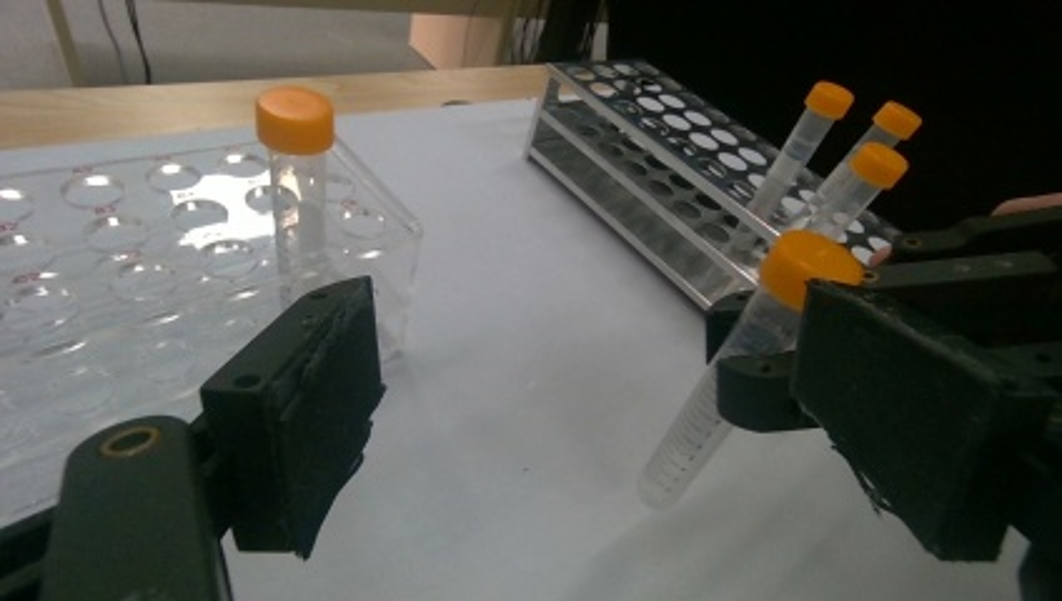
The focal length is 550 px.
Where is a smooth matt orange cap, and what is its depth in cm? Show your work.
Location: (880, 166)
Opposite edges: (860, 148), (896, 179)
Apparent size = √((896 − 860)² + (179 − 148)²) = 48 px
Physical size ≈ 2.1 cm
Distance = focal length × physical size / apparent size = 550 × 2.1 / 48 = 24.1 cm
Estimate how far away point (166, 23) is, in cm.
181.3
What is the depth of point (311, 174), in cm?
16.4
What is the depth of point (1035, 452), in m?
0.061
